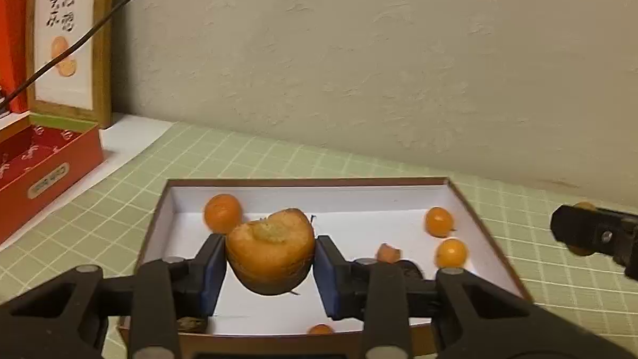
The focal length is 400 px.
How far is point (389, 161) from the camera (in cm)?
56.5
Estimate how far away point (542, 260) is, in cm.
36.6
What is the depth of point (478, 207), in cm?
46.3
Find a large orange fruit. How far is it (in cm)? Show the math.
Location: (271, 246)
Opposite edges: (233, 268), (314, 241)
Size in pixels = √((314 − 233)² + (268 − 241)²) = 85 px
Actual size ≈ 3.3 cm
Depth = focal length × actual size ÷ size in pixels = 400 × 3.3 ÷ 85 = 15.5 cm
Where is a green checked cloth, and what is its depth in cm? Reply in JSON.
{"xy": [595, 299], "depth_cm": 29.8}
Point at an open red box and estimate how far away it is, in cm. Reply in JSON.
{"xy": [15, 182], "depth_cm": 39.3}
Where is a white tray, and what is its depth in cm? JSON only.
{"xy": [307, 184], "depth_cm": 44.4}
